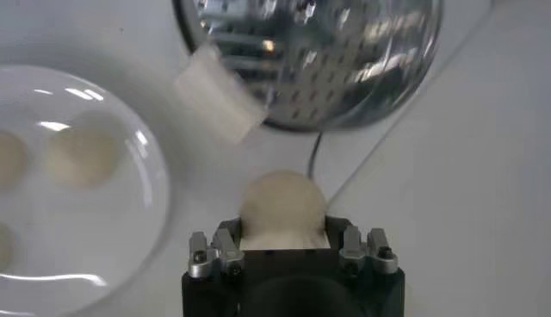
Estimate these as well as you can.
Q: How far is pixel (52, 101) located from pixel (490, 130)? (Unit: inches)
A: 36.1 in
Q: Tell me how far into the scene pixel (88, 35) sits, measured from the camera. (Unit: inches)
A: 14.9 in
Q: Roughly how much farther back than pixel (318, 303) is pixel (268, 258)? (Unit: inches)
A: 1.5 in
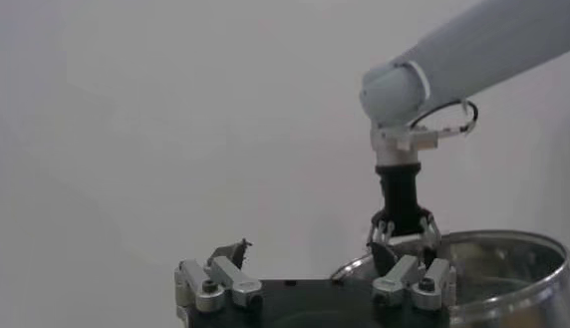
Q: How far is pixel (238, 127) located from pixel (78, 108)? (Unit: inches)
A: 12.1 in
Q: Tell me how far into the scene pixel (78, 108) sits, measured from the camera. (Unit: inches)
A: 25.0 in
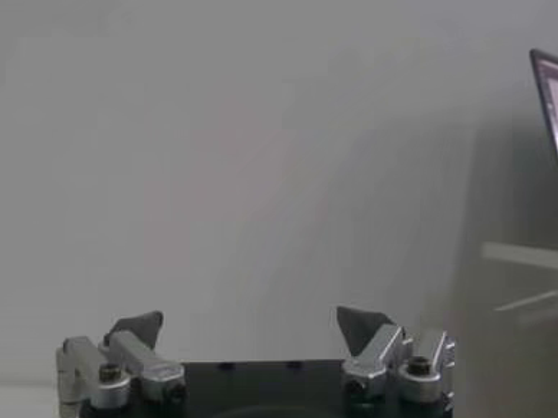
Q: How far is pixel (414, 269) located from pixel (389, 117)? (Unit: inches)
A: 8.2 in
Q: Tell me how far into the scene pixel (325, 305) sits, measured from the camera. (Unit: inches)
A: 24.4 in
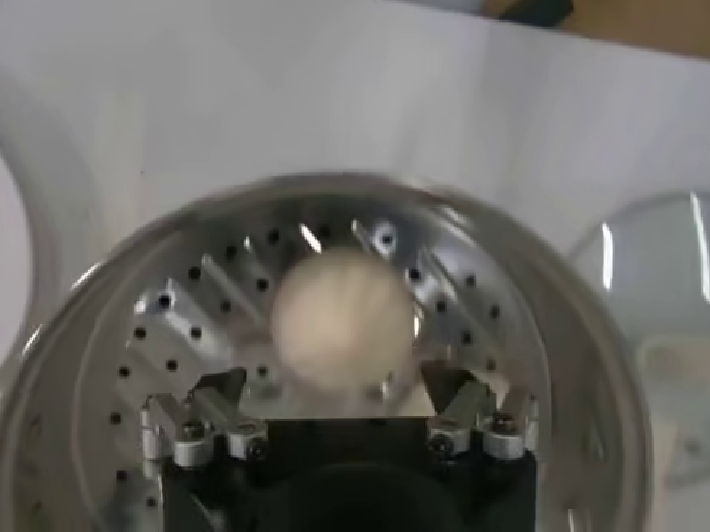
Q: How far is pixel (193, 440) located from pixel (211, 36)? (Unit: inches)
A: 13.1 in
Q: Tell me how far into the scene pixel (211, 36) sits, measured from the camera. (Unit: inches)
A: 14.5 in
